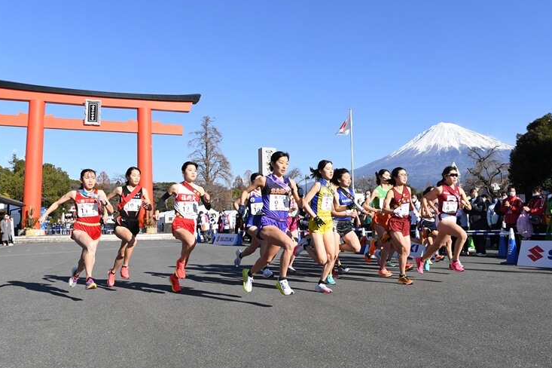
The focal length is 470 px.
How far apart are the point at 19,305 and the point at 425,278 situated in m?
6.82

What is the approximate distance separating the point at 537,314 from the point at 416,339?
198cm

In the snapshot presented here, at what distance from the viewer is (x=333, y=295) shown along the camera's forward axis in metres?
7.05

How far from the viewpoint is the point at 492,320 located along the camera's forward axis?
5122mm

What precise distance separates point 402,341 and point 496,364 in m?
0.89

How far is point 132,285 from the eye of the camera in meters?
8.65

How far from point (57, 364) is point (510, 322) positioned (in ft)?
14.6

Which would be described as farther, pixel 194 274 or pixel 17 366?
pixel 194 274

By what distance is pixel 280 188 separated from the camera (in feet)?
23.3

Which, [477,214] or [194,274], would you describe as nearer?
[194,274]

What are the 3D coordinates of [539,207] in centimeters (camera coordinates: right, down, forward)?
(713, 62, 1280)

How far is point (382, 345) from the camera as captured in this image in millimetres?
4266

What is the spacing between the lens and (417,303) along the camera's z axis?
6.23m

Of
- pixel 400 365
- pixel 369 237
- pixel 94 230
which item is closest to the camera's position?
pixel 400 365

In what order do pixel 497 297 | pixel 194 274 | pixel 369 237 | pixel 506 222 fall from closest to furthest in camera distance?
pixel 497 297, pixel 194 274, pixel 506 222, pixel 369 237

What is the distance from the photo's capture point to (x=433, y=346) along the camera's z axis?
13.7 ft

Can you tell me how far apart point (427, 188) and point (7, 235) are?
2783 cm

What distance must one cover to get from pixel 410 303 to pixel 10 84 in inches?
1450

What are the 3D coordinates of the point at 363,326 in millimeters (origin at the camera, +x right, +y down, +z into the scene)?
(915, 1495, 4970)

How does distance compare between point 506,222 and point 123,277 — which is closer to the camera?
point 123,277

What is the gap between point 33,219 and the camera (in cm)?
3260

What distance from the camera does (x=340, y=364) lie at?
3.76 m

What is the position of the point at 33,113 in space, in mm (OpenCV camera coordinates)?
(-18149, -5269, 35580)
